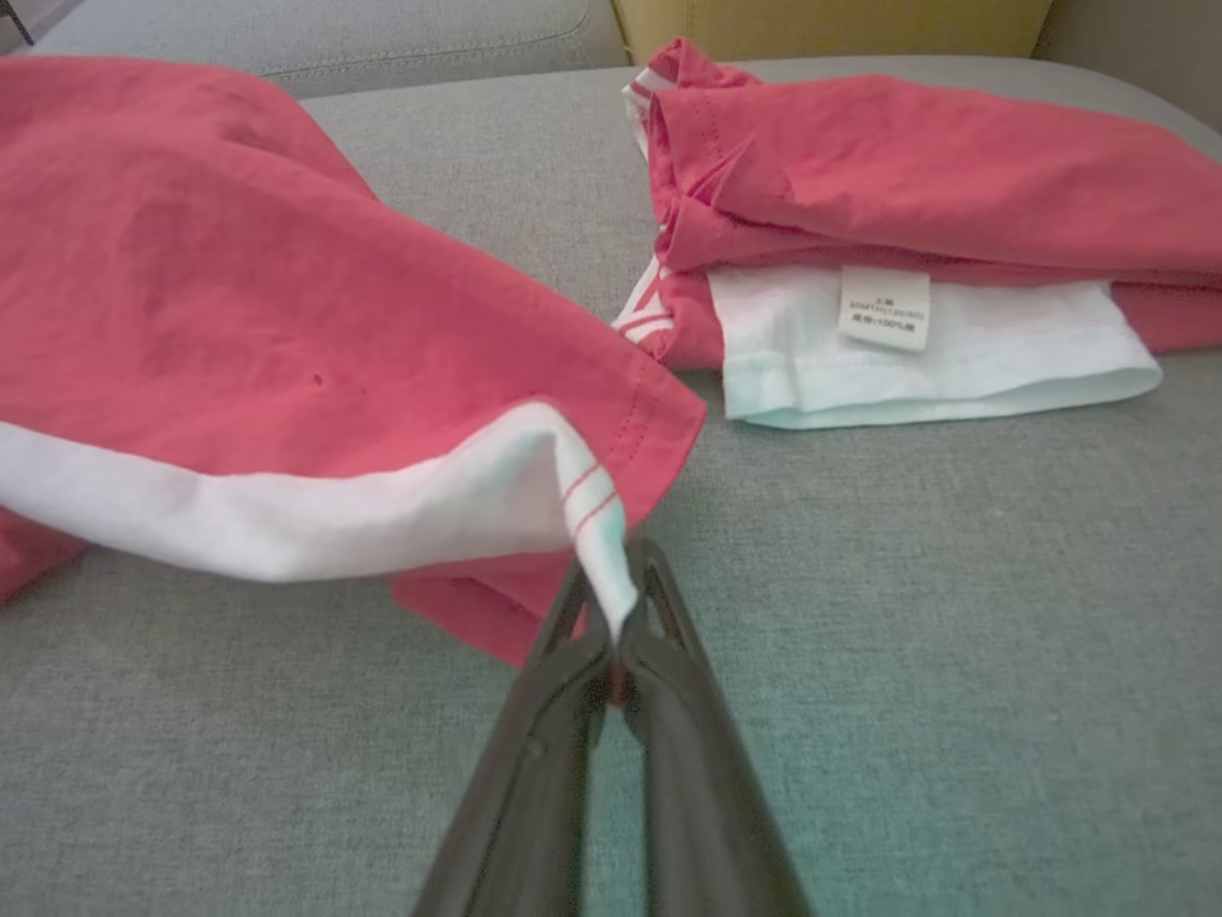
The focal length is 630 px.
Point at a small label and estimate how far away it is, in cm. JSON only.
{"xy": [882, 294], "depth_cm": 18.5}
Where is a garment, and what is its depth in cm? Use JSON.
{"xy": [153, 354], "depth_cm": 14.8}
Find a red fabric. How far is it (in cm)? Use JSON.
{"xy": [968, 186], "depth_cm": 17.7}
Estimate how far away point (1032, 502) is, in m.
0.167
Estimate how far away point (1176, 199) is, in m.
0.187
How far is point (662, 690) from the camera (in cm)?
7.3
